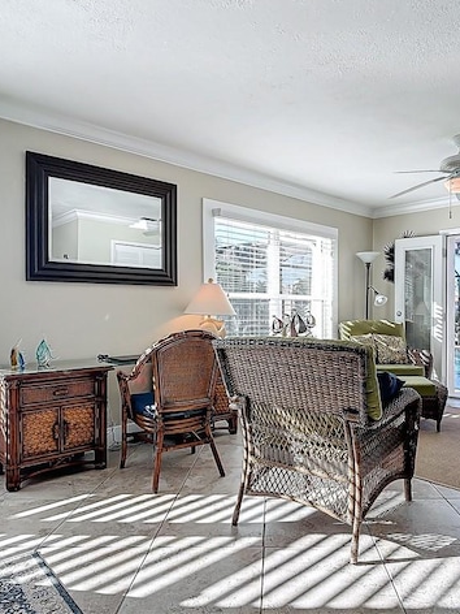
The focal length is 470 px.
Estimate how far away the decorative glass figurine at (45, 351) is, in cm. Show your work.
Opposite edges: (41, 339), (48, 366)
True span ≈ 18.6 cm
Apparent span = √((48 − 41)² + (366 − 339)²) = 28 px
Depth = focal length × true span / apparent span = 470 × 18.6 / 28 = 312.2 cm
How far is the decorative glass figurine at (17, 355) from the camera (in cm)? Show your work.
Opposite edges: (17, 341), (23, 369)
True span ≈ 18.3 cm
Apparent span = √((23 − 17)² + (369 − 341)²) = 29 px
Depth = focal length × true span / apparent span = 470 × 18.3 / 29 = 296.6 cm
